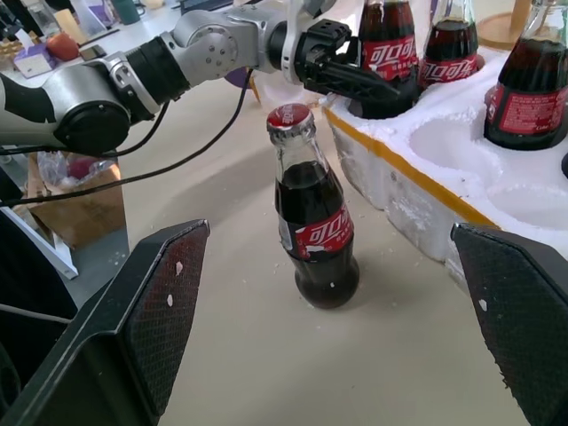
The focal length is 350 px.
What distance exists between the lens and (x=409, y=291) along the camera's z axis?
0.295 m

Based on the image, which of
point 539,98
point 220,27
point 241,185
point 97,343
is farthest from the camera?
point 241,185

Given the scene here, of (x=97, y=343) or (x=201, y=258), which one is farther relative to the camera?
(x=201, y=258)

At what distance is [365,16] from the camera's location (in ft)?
0.923

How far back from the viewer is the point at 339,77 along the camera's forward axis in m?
0.305

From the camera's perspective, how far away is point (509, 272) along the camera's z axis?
0.245ft

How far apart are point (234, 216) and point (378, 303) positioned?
7.36 inches

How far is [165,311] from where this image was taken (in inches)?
2.79

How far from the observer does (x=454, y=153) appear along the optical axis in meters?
0.276

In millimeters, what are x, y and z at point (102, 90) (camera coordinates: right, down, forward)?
(-164, -113, 322)

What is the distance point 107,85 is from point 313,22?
0.668ft

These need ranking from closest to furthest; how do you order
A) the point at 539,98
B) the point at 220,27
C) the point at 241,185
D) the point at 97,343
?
the point at 97,343 < the point at 539,98 < the point at 220,27 < the point at 241,185

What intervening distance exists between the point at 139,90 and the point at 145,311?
32.6cm

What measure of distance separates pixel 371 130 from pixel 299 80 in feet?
0.323

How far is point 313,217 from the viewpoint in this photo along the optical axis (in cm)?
23.3

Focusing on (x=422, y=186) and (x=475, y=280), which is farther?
(x=422, y=186)

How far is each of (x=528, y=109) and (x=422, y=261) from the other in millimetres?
142

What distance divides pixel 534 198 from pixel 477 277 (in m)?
0.185

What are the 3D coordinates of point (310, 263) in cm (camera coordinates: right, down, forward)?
(2.2, 3.7, 25.6)

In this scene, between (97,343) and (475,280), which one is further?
(475,280)

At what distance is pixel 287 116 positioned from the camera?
210 millimetres

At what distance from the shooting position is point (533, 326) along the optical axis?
0.067 meters

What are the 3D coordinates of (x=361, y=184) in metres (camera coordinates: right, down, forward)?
(0.082, -0.028, 0.351)
